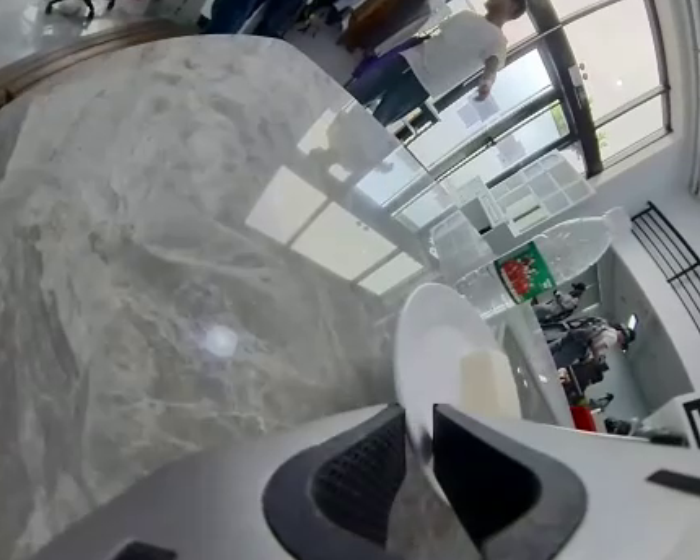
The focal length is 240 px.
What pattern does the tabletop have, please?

A grey marbled pattern

Please compare the point seen at (487, 389) and the spot at pixel (298, 118) and say which is nearer to the camera.

the point seen at (487, 389)

is the plate seen at (438, 350) further away than 0.3 m from cam

no

The spot at pixel (529, 118) is how far from the plate seen at (438, 350)? Roughly is fine.

about 4.0 m

Estimate the distance between the camera and the spot at pixel (297, 165). Roughly is fine.

about 0.2 m

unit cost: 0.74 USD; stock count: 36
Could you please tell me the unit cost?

0.74 USD

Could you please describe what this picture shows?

A black-fingered gripper holds the edge of a white plate over a glossy grey marbled table, with a clear plastic bottle nearby and people and large windows in the background.

